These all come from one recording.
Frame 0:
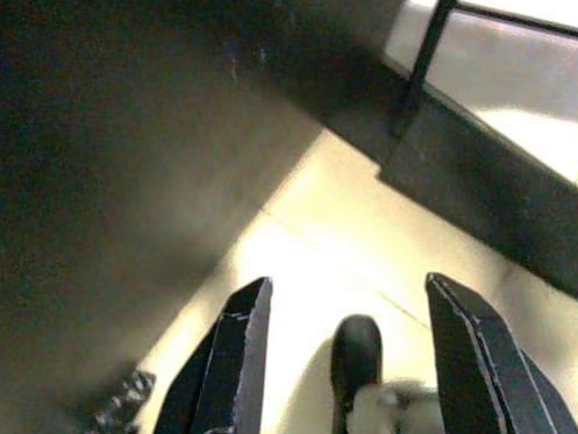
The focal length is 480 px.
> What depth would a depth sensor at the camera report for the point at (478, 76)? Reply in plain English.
It's 72.8 cm away.
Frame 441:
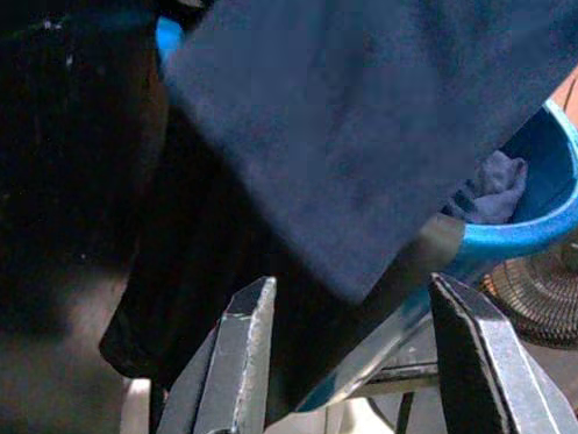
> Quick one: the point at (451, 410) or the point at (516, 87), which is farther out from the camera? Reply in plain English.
I think the point at (516, 87).
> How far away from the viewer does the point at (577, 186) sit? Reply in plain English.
Approximately 31.5 cm.
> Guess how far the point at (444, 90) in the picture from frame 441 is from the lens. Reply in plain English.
Looks like 17.6 cm.
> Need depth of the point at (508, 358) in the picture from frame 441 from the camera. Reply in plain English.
The camera is 7.4 cm from the point at (508, 358) in the picture from frame 441.
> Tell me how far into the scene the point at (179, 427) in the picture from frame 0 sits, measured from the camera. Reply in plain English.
Approximately 7.0 cm.
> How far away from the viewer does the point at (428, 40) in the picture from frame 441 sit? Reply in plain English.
17.1 cm from the camera.
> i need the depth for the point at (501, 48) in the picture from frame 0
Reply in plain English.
It's roughly 74.0 cm from the lens.
